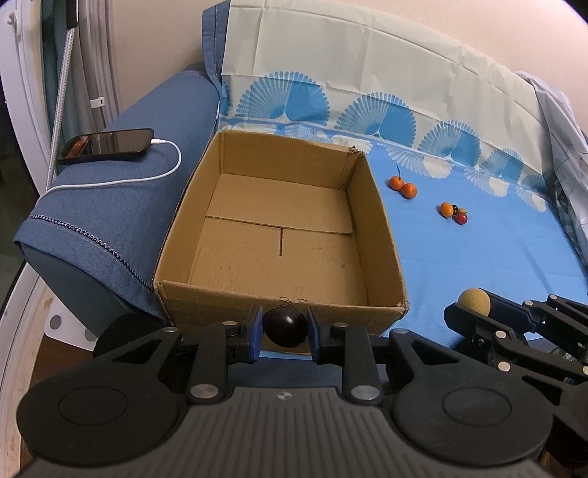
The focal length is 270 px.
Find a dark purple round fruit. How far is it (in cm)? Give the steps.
Location: (285, 327)
Opposite edges: (285, 304), (285, 348)
Size in pixels = 348 - 304 = 44 px
Real size ~ 2.3 cm
Depth = focal length * real size / size in pixels = 270 * 2.3 / 44 = 14.1 cm
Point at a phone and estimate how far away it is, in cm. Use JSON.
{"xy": [107, 145], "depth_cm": 33.1}
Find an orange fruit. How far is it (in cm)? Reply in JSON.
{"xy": [445, 210], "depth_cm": 60.5}
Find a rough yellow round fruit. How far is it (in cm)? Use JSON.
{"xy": [474, 302], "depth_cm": 14.5}
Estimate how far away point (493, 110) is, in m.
0.682
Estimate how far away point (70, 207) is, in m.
0.255
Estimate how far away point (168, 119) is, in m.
0.452
